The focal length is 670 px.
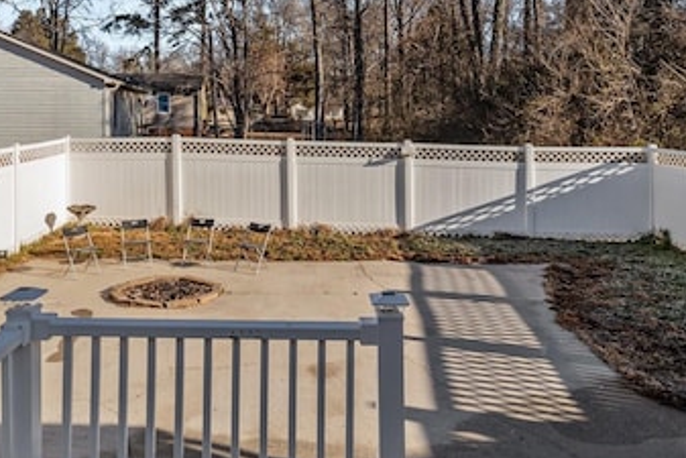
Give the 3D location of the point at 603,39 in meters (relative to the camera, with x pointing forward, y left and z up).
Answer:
(11.47, -4.31, 3.21)

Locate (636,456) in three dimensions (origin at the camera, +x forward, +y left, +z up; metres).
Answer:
(3.77, -1.48, -1.15)

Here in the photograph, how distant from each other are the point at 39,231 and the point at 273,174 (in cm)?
352

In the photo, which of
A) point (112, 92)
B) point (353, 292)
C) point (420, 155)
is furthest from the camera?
point (112, 92)

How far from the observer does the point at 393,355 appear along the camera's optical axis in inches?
95.2

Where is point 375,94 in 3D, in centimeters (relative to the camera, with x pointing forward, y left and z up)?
(2400, -112, 489)

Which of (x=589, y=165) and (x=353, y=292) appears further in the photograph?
(x=589, y=165)

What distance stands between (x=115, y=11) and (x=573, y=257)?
2222 centimetres

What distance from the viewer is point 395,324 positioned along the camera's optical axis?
7.93 ft

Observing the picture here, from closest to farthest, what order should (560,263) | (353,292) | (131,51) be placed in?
(353,292), (560,263), (131,51)

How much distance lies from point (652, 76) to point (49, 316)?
11158 millimetres

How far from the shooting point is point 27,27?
25.8 meters

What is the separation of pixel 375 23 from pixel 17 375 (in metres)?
21.7

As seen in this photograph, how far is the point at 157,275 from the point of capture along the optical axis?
7509mm

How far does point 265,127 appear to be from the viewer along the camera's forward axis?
34632 millimetres

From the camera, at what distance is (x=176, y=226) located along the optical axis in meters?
10.2

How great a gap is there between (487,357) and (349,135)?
1765cm

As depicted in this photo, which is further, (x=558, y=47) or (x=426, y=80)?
(x=426, y=80)

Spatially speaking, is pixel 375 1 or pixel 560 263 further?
pixel 375 1

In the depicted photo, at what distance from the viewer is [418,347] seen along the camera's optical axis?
17.8 feet

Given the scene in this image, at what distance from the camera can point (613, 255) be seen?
9210 mm

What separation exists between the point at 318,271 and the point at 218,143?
10.9ft

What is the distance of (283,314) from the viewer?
6308 millimetres
